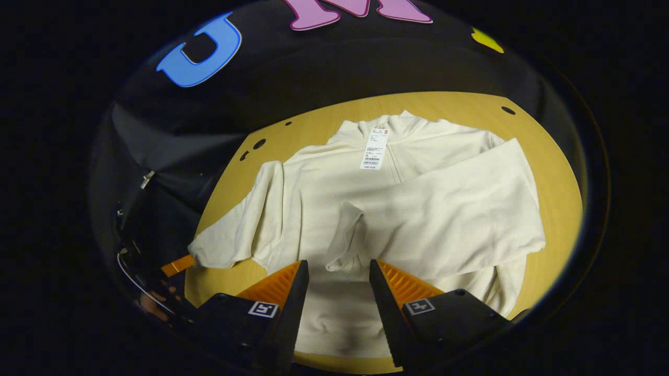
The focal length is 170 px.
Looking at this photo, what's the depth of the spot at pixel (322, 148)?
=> Approximately 34.5 cm
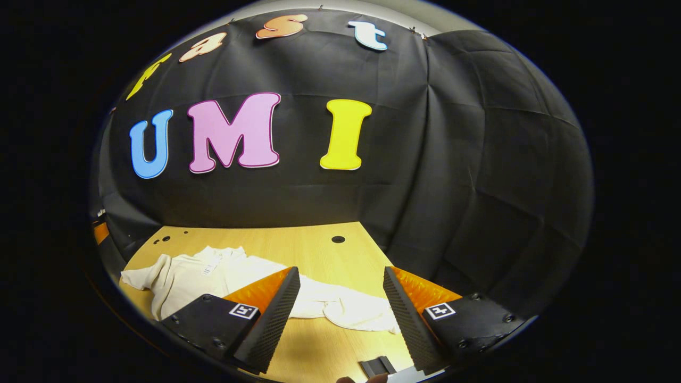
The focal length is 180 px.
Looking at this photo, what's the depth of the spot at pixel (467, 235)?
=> Approximately 54.0 cm
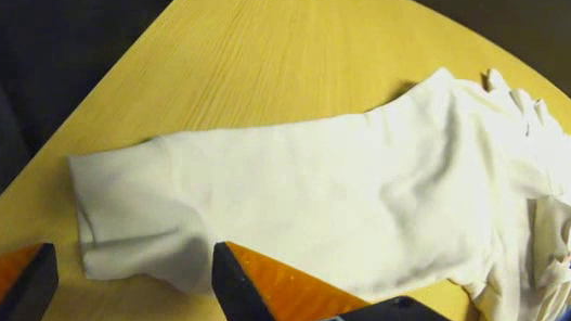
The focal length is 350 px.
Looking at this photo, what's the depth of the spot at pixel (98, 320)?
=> Approximately 15.6 cm
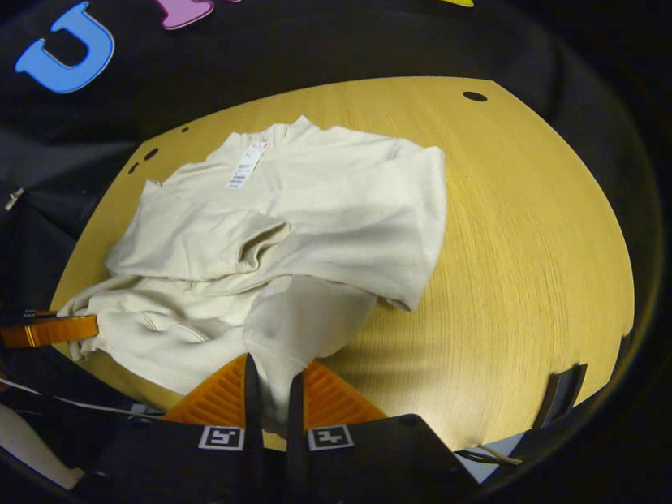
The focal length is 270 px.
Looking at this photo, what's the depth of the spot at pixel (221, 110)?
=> Approximately 59.1 cm
